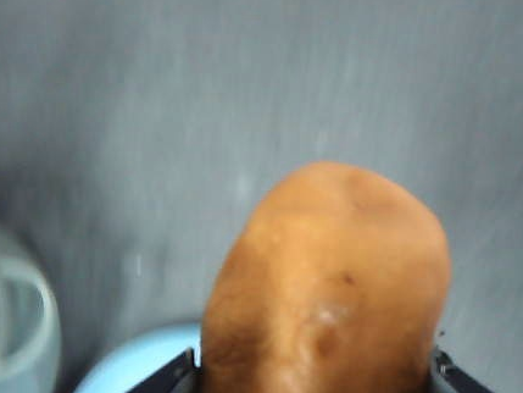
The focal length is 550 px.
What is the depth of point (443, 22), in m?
0.530
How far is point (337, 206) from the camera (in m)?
0.119
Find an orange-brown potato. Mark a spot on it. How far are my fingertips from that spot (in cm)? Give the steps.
Where the fingertips would meet: at (309, 363), depth ≈ 13.4 cm
Orange-brown potato: at (322, 313), depth ≈ 10.4 cm
Ahead = object depth − fingertip depth = 10.4 − 13.4 = -3.0 cm
Right of the fingertips ≈ 0.3 cm
Down from the fingertips ≈ -1.5 cm
Total distance = √(ahead² + right² + down²) = √((-3.0)² + 0.3² + (-1.5)²) = 3.4 cm
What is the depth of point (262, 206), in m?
0.126
